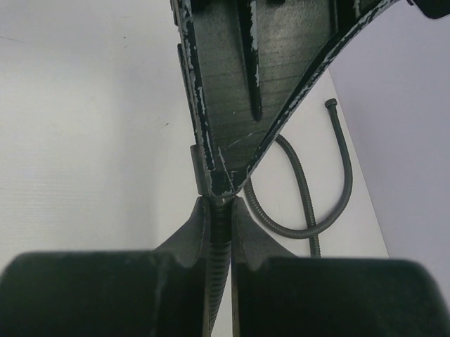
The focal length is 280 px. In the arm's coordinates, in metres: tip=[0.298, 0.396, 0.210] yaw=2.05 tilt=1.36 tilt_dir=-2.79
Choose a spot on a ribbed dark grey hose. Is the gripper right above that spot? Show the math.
Ribbed dark grey hose: at (222, 242)
Spot straight below the gripper: (136, 253)
Offset right in the image ~ -0.005 m (measured parallel to the ground, though from here the point appears right of the landing spot)
Offset up in the image ~ -0.022 m (measured parallel to the ground, though from here the point appears above the landing spot)
Image right, in the arm's axes = (cos(yaw), sin(yaw)) = (cos(2.05), sin(2.05)) = (-0.461, 0.887)
Image up, in the arm's axes = (-sin(yaw), cos(yaw)) = (-0.887, -0.461)
Move = offset right * image right + offset up * image up = -0.005 * (-0.461, 0.887) + (-0.022) * (-0.887, -0.461) = (0.022, 0.006) m
Target = tip + move = (0.298, 0.396) + (0.022, 0.006) = (0.320, 0.402) m
Length of the move = sqrt(0.022**2 + 0.006**2) = 0.023 m
Lined up (within 0.02 m)? 0.023 >= 0.02, so no
